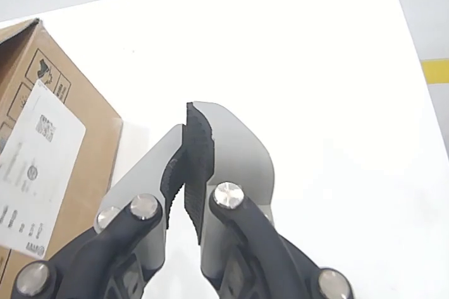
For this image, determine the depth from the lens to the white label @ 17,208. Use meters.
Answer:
0.220 meters
